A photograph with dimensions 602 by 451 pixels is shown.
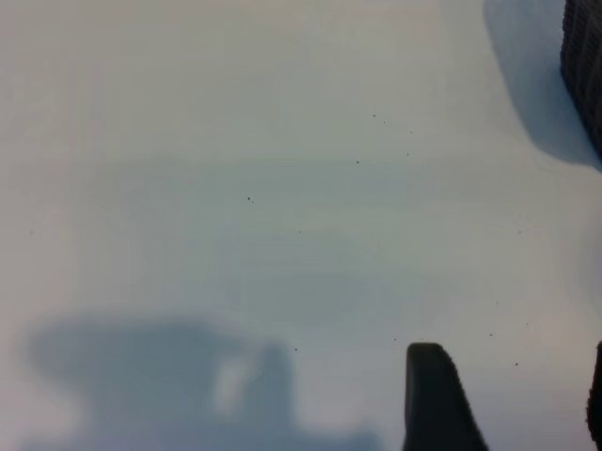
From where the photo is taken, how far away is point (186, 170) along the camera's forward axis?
14.32 inches

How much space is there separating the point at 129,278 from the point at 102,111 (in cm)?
14.6

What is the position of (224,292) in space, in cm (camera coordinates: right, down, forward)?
(-5.5, 5.3, 32.1)

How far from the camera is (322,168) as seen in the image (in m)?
0.368

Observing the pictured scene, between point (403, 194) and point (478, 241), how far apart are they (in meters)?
0.062

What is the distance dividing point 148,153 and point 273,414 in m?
0.209

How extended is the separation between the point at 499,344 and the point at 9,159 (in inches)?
14.40

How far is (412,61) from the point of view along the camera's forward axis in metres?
0.427

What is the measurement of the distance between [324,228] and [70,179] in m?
0.189

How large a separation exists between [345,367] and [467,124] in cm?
21.9

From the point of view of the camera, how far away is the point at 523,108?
1.329 feet

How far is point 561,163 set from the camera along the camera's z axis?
37.9cm

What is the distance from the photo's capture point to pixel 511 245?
1.124 ft

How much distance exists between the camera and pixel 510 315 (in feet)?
1.045

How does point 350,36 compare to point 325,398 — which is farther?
point 350,36

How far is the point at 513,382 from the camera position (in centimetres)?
29.8

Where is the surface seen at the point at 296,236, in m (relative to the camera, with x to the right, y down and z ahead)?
(-0.007, 0.016, 0.341)

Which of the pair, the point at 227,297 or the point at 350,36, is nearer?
the point at 227,297

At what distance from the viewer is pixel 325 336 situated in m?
0.309

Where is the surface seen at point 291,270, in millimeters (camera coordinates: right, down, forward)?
(-11, 39, 329)
